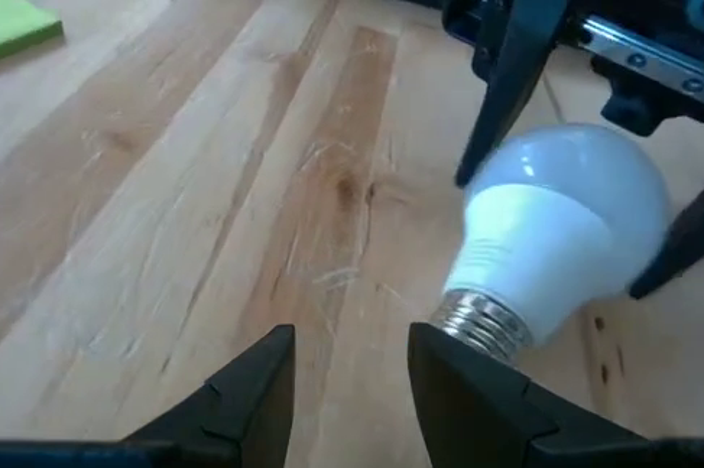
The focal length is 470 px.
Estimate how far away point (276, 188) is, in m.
0.184
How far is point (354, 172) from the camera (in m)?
0.200
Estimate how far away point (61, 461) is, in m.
0.035
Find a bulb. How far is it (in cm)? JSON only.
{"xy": [567, 197], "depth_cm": 12.5}
